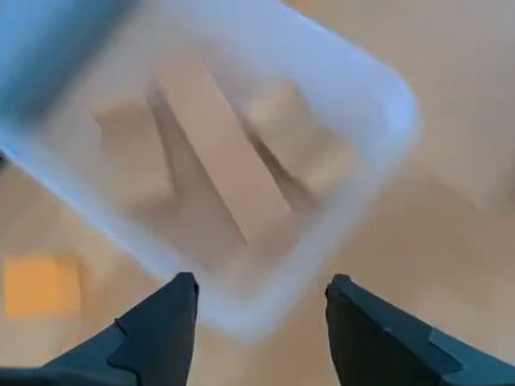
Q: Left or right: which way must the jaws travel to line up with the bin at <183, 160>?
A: left
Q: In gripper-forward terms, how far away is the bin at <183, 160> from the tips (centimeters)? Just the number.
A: 12.7
